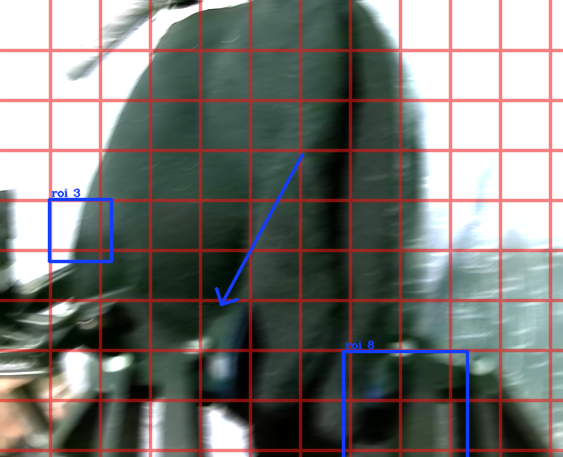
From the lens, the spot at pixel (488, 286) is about 0.079 m away.
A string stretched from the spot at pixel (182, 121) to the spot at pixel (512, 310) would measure 0.198 m.
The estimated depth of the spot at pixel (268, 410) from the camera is 0.080 m.
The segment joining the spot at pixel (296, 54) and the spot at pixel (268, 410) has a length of 0.172 m.
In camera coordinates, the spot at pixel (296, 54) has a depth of 0.131 m.
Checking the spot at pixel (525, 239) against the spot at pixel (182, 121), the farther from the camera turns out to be the spot at pixel (182, 121).
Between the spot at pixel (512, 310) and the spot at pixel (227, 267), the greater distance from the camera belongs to the spot at pixel (227, 267).
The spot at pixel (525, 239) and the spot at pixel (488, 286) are 0.027 m apart.
